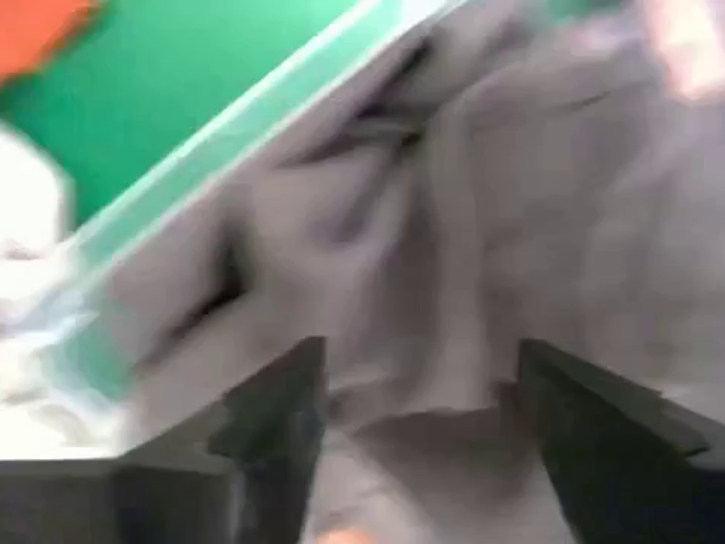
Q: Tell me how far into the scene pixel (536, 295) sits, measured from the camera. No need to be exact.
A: 13 cm
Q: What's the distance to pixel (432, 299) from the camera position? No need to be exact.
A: 13 cm
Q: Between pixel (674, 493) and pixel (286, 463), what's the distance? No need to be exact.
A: 5 cm
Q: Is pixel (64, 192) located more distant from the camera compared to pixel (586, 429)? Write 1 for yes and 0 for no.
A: 1
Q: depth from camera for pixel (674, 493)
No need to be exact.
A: 6 cm
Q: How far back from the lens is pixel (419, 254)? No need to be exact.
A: 13 cm
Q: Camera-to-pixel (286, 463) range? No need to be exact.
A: 7 cm
